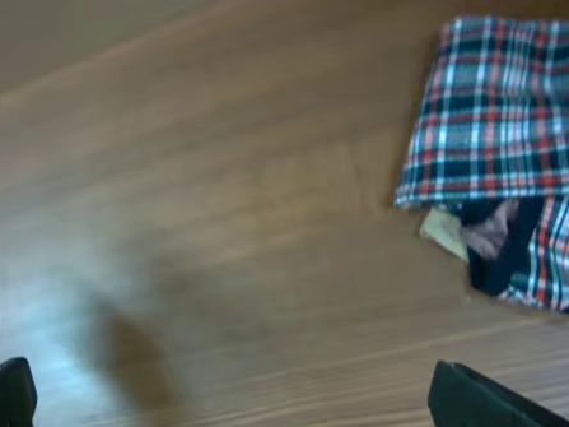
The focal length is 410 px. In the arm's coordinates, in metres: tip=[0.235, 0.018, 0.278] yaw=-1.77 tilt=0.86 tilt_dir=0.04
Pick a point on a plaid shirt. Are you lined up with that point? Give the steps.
Plaid shirt: at (535, 121)
Going straight down, the gripper lands at: (332, 397)
Error right in the picture ≈ 0.194 m
Error up in the picture ≈ 0.220 m
Picture right, in the arm's axes = (cos(yaw), sin(yaw)) = (cos(-1.77), sin(-1.77)) = (-0.198, -0.980)
Picture up, in the arm's axes = (-sin(yaw), cos(yaw)) = (0.980, -0.198)
Move = error right · picture right + error up · picture up = 0.194 · (-0.198, -0.980) + 0.220 · (0.980, -0.198) = (0.177, -0.234) m
New position = tip + move = (0.235, 0.018) + (0.177, -0.234) = (0.412, -0.216) m
Length of the move = √(0.177² + (-0.234)²) = 0.293 m
Lined up (within 0.02 m)? 0.293 ≥ 0.02, so no
